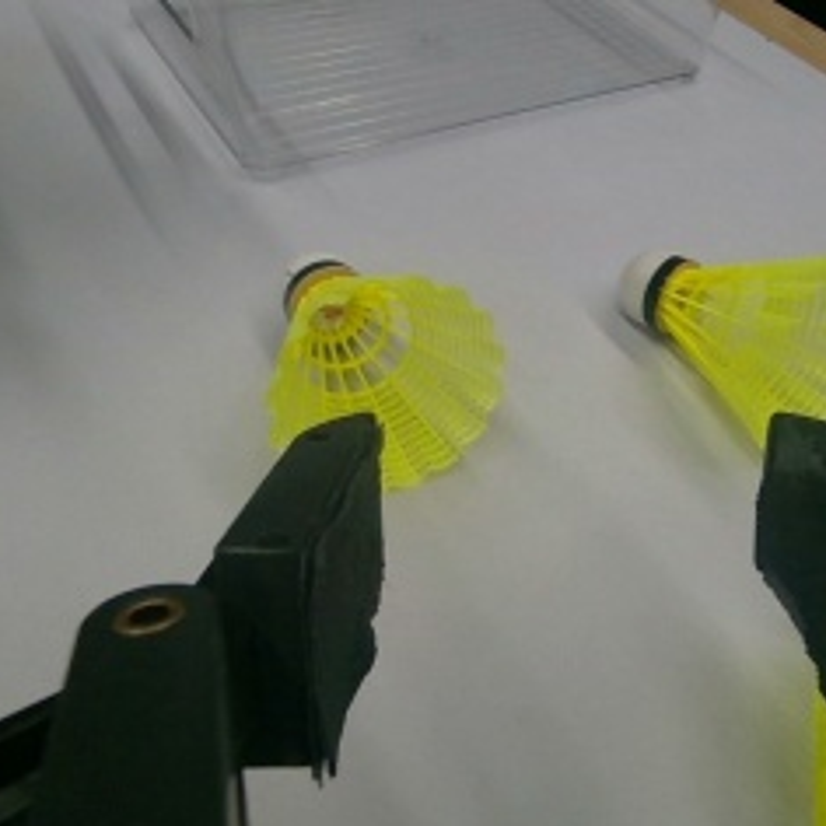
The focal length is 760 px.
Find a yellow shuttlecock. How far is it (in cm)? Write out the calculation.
Location: (390, 355)
Opposite edges: (280, 353), (495, 401)
Apparent span = √((495 − 280)² + (401 − 353)²) = 220 px
True span ≈ 6.1 cm
Distance from the camera = focal length × true span ÷ apparent span = 760 × 6.1 ÷ 220 = 21.1 cm
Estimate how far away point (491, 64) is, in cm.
33.1
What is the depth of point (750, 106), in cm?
39.3
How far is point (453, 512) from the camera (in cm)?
21.4
